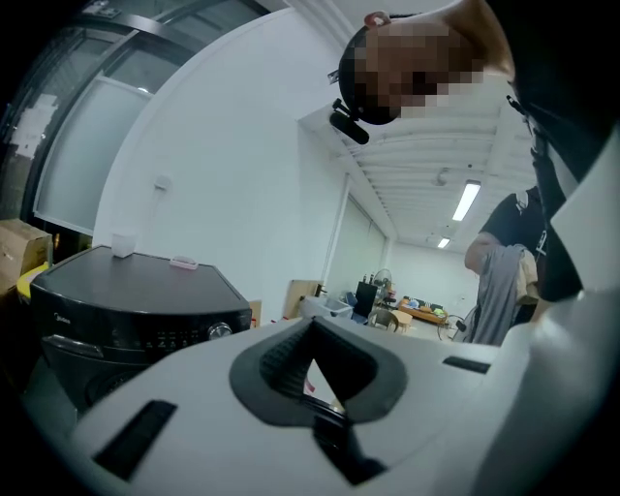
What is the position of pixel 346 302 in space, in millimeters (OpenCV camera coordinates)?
(613, 1008, 2501)

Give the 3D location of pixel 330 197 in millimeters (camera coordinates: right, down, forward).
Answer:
(253, -676, 1917)

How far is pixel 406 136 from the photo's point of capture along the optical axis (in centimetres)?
125.6

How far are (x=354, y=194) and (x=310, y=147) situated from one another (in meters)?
1.41

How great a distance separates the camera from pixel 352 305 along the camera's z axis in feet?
8.63

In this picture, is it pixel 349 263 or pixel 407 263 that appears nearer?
pixel 349 263

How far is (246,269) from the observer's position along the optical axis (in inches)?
46.65

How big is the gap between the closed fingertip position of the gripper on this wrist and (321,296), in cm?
193.0

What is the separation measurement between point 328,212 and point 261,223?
1.02m

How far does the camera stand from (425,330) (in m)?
3.05

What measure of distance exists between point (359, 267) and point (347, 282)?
660 millimetres

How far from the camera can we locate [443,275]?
421.6 centimetres

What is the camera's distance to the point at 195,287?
383 millimetres

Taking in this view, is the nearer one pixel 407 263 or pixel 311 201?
pixel 311 201

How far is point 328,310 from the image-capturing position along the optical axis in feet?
4.75

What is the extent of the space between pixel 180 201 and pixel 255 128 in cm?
83.5

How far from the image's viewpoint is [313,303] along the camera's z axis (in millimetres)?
1597

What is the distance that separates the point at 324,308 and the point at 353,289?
2176 millimetres

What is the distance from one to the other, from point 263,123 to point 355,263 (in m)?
3.03

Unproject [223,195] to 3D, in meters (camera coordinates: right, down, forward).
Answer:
(-0.651, -0.379, 0.945)

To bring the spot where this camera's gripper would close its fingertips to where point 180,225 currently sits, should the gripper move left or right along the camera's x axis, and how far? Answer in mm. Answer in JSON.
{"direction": "left", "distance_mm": 871}

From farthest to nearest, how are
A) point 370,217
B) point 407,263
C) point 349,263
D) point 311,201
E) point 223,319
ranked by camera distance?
point 407,263 → point 370,217 → point 349,263 → point 311,201 → point 223,319

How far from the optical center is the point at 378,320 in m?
2.28

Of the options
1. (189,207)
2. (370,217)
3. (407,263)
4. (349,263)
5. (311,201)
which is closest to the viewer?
(189,207)

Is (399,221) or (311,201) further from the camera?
(399,221)

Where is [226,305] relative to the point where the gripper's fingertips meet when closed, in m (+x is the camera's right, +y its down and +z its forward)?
(-0.242, 0.107, 0.239)

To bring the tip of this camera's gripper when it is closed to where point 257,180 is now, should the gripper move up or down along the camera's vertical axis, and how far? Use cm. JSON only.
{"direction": "up", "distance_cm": 60.7}
